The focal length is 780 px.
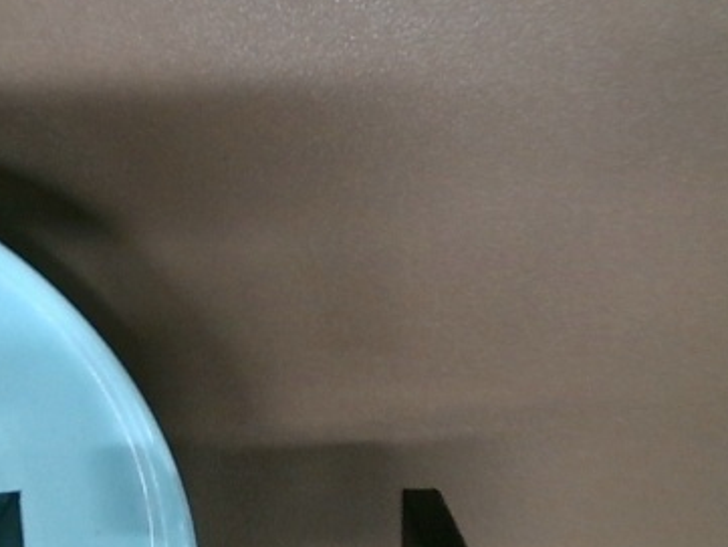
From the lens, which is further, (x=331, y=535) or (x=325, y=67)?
(x=331, y=535)

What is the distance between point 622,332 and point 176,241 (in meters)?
0.096

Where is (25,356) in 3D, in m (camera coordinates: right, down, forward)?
(-0.069, 0.017, 0.152)

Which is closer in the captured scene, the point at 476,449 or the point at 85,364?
the point at 85,364

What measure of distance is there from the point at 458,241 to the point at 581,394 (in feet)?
0.146

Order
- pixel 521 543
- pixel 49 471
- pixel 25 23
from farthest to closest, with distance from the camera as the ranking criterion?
pixel 521 543
pixel 49 471
pixel 25 23

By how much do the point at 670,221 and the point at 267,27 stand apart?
9.2 cm

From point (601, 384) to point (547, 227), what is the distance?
37 mm

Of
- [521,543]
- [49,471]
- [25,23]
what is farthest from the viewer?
[521,543]

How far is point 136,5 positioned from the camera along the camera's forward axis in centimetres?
14.0

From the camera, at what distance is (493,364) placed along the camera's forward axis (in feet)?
0.559

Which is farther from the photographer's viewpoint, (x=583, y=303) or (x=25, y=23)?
(x=583, y=303)

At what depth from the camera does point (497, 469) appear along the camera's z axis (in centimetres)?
17.7

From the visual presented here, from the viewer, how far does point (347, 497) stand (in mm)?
174

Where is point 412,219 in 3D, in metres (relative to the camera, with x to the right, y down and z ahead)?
(0.009, -0.011, 0.160)

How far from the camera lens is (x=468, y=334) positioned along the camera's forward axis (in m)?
0.168

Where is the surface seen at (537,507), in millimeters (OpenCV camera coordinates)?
(38, 51, 181)

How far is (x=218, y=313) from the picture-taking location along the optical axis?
15.8 cm

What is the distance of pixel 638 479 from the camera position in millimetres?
183

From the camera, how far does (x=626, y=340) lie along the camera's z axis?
17.4cm

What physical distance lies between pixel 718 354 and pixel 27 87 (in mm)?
154

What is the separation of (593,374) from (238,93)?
9.6cm

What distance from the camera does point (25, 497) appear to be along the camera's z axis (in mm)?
160
